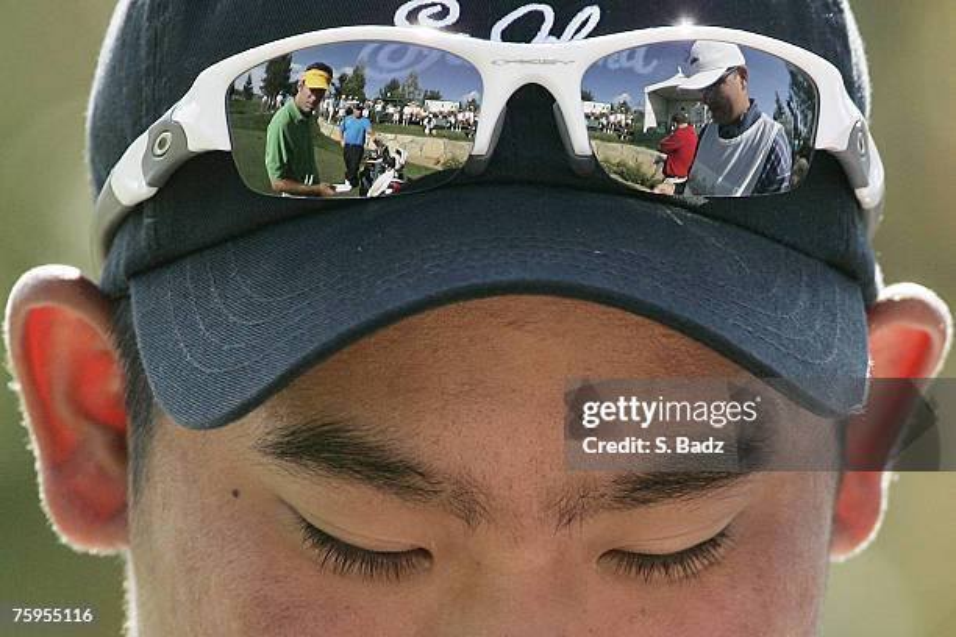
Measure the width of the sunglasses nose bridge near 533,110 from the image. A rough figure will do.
20 millimeters
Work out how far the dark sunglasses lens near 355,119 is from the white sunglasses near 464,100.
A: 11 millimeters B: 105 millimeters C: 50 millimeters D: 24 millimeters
D
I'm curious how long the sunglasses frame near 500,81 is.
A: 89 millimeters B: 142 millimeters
B
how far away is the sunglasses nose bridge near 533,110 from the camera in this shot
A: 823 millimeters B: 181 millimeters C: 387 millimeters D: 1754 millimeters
C
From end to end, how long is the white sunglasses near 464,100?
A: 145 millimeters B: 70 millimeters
A
